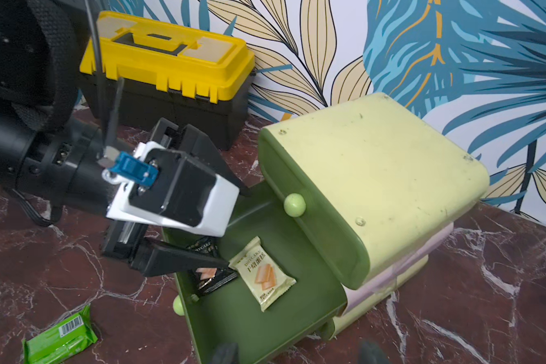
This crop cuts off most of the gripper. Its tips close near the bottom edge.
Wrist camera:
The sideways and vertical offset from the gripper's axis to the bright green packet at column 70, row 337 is 288 millimetres left and 214 millimetres down.
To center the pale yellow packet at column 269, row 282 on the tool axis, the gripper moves 37 millimetres left and 157 millimetres down.
